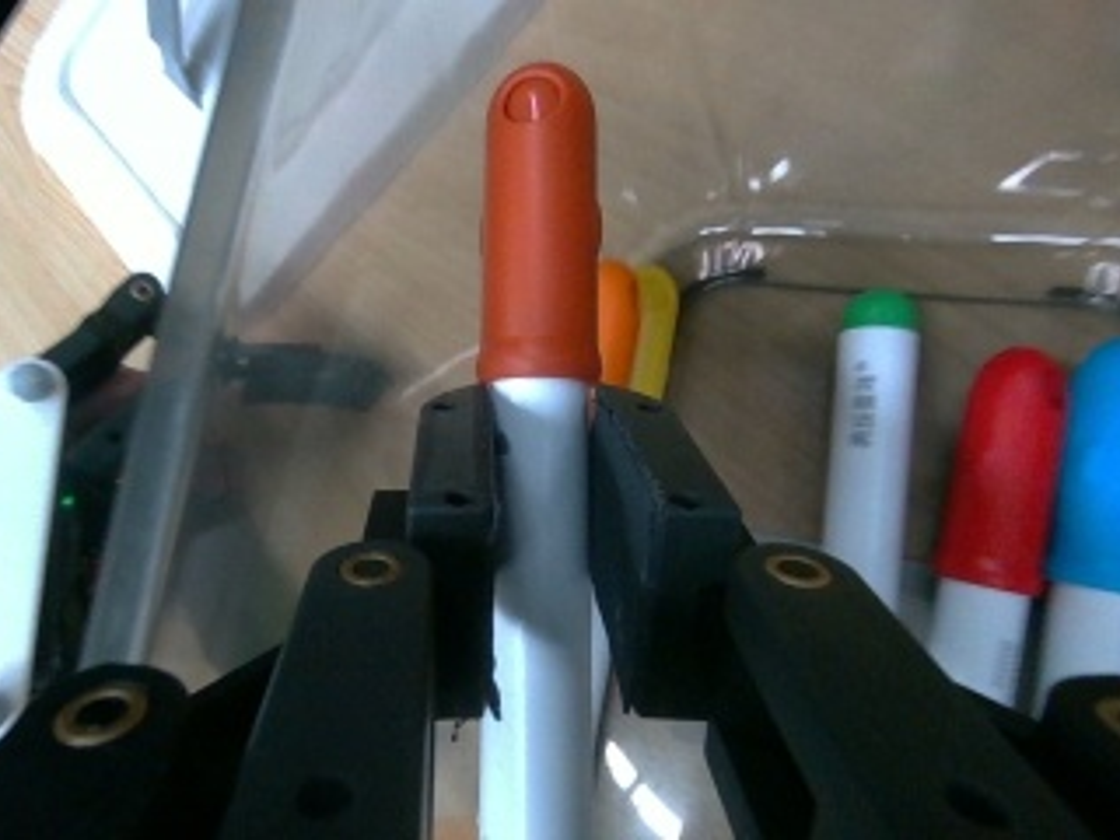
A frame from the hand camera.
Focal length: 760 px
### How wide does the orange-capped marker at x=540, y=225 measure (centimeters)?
1.8 centimetres.

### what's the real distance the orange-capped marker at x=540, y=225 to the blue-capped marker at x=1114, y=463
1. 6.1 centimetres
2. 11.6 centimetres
2. 11.6 centimetres

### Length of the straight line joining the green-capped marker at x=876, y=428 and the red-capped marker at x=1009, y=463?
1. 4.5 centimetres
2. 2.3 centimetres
2. 2.3 centimetres

